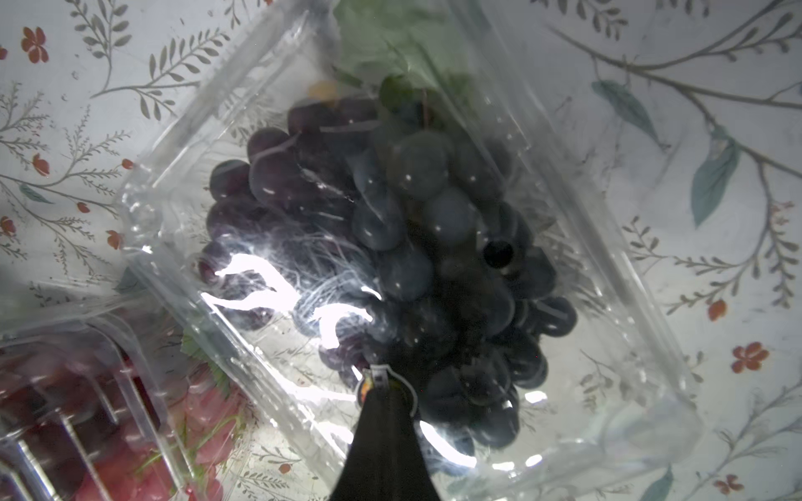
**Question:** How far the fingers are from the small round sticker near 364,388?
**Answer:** ~1.1 centimeters

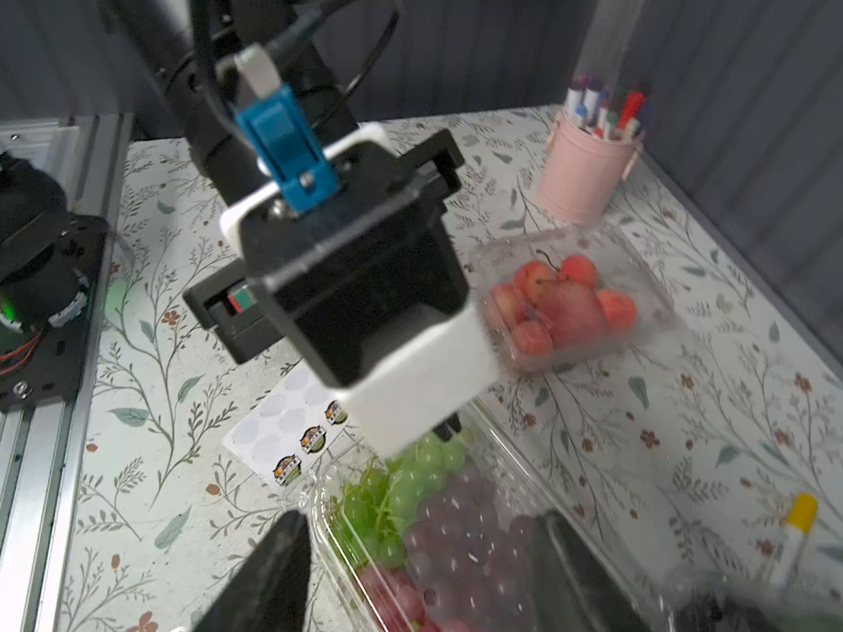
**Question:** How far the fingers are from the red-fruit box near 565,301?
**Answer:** ~36.3 centimeters

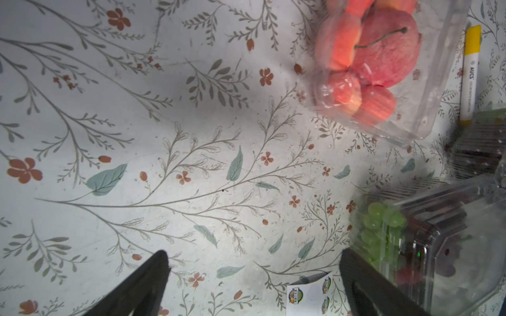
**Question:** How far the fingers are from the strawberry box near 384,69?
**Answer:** ~19.6 centimeters

